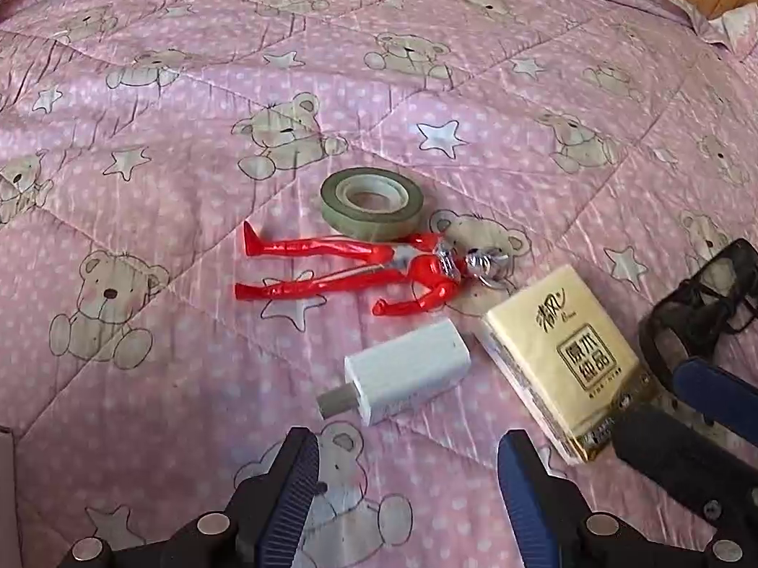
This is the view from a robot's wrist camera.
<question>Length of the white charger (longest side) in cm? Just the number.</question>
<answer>6.3</answer>
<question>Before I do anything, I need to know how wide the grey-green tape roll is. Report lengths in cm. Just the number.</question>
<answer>4.7</answer>
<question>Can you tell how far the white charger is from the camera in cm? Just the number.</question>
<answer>15.5</answer>
